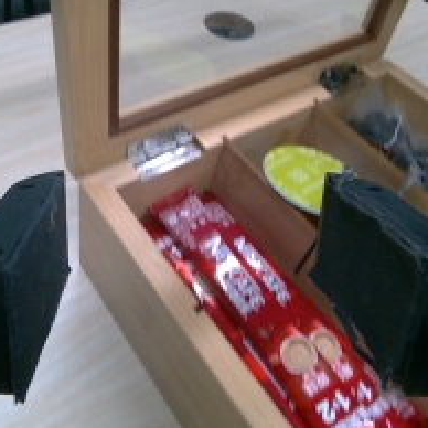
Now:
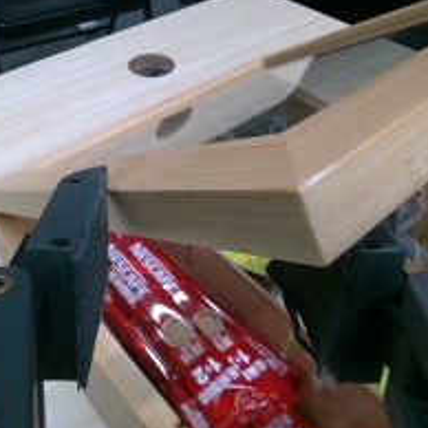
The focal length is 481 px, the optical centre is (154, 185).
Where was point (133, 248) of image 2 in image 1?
[238, 243]
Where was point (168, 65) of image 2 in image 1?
[246, 27]
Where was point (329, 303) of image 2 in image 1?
on the gripper
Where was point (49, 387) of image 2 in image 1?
[124, 382]
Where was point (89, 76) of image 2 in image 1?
[160, 27]
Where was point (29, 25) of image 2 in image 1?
out of view
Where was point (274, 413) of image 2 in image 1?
out of view
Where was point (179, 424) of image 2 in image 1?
out of view
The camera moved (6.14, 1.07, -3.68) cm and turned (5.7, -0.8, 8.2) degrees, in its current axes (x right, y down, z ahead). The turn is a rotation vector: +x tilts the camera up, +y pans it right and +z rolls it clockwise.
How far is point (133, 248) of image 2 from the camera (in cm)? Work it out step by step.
Match in image 1: (238, 243)
Lens distortion: small
With the camera's turn undone = (238, 243) rotated by (-5.7, 0.8, -8.2) degrees = (257, 279)
Shift in x = 257 − 133 = 124 px
Pixels from centre = 257 − 154 = 103 px
Depth = (focal length × move right − pixels from centre × move ahead) / shift = (481 × 6.14 − 103 × (-3.68)) / 124 = (2953.34 − (-379.04)) / 124 = 3332.38 / 124 = 26.9 cm
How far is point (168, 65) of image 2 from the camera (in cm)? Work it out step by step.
Match in image 1: (246, 27)
Lens distortion: small
With the camera's turn undone = (246, 27) rotated by (-5.7, 0.8, -8.2) degrees = (231, 67)
Shift in x = 231 − 168 = 63 px
Pixels from centre = 231 − 154 = 77 px
Depth = (focal length × move right − pixels from centre × move ahead) / shift = (481 × 6.14 − 77 × (-3.68)) / 63 = (2953.34 − (-283.36)) / 63 = 3236.7 / 63 = 51.4 cm
